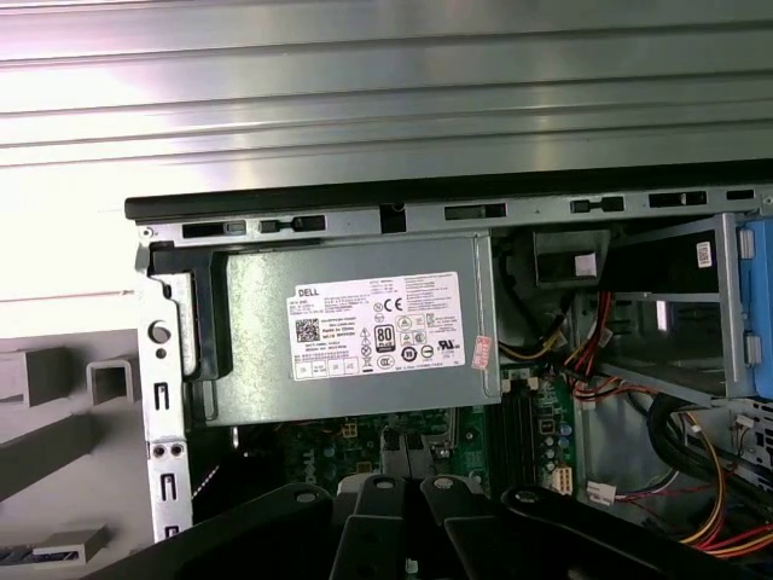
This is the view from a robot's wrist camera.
Prompt: What's the grasp width for the white paper label at <377, 325>?
A. 1.7 inches
B. 2.8 inches
Response: A.

Prompt: Whats the length of the white paper label at <377, 325>
A. 3.0 inches
B. 4.4 inches
C. 6.3 inches
D. 9.0 inches
Response: A.

